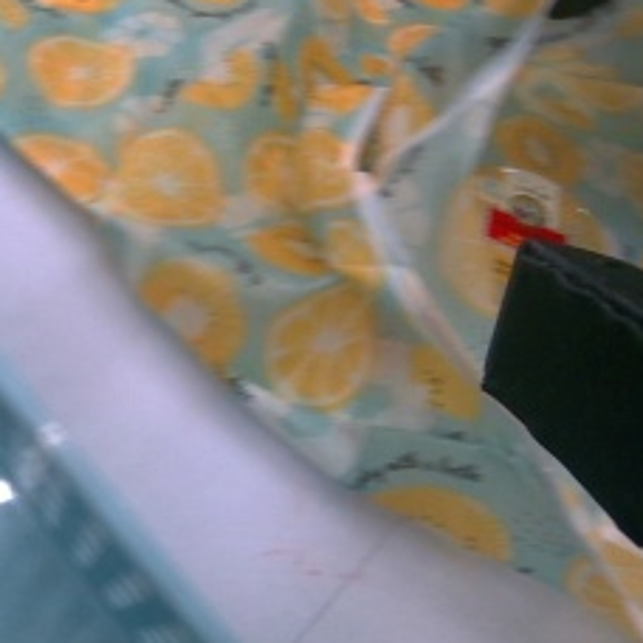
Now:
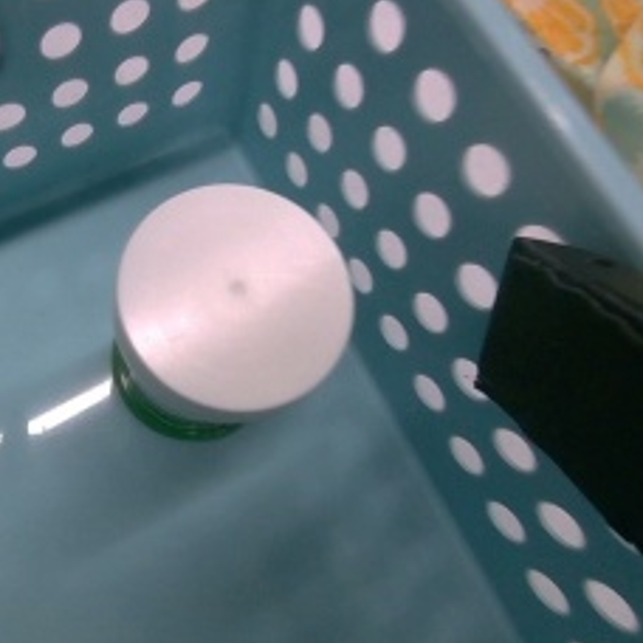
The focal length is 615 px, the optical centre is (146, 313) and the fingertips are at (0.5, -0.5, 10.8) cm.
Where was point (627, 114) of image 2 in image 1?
[113, 231]
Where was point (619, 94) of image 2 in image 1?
[108, 219]
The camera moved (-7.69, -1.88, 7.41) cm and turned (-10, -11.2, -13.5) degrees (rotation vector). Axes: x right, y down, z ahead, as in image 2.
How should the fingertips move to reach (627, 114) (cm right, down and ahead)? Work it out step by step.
Same point in image 1: (113, 231)
Lens distortion: small
With the camera's turn undone = (113, 231) rotated by (10, 11.2, 13.5) degrees = (269, 126)
Parallax in x = 269 - 627 = -358 px
Pixels from centre = 269 - 146 = 123 px
Depth = (focal length * move right - pixels from centre * move ahead) / parallax = (615 * (-7.69) - 123 * 7.41) / (-358) = (-4729.35 - 911.43) / (-358) = -5640.78 / (-358) = 15.8 cm
Right of the camera ~ 12.5 cm
Down from the camera ~ -5.2 cm
Offset = (right, down, depth) - fingertips = (12.5, -5.2, 15.8) - (0.5, -0.5, 10.8) = (12.0, -4.7, 5.0) cm
Between the fingers? no
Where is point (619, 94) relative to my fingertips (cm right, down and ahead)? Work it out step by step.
Same point in image 1: (108, 219)
Lens distortion: small
With the camera's turn undone = (108, 219) rotated by (10, 11.2, 13.5) degrees = (267, 112)
Parallax in x = 267 - 619 = -352 px
Pixels from centre = 267 - 146 = 121 px
Depth = (focal length * move right - pixels from centre * move ahead) / parallax = (615 * (-7.69) - 121 * 7.41) / (-352) = (-4729.35 - 896.61) / (-352) = -5625.96 / (-352) = 16.0 cm
Right of the camera ~ 12.5 cm
Down from the camera ~ -5.8 cm
Offset = (right, down, depth) - fingertips = (12.5, -5.8, 16.0) - (0.5, -0.5, 10.8) = (12.0, -5.3, 5.2) cm
Between the fingers? no
